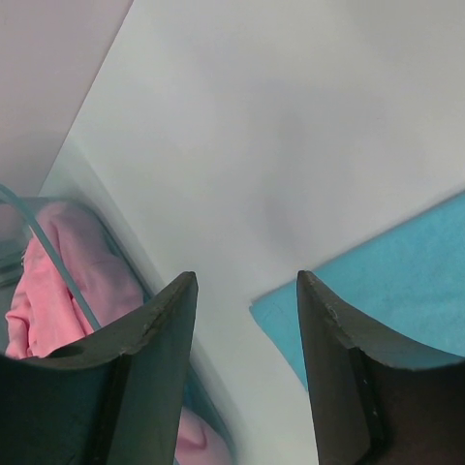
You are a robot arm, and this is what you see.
If the pink cloth at x=46, y=320 is the target, which direction of camera turn would correct the aim, left or right?
Left
Which side, right or left, should the arm veer to deliberately nudge the turquoise cloth at x=460, y=278?
Right
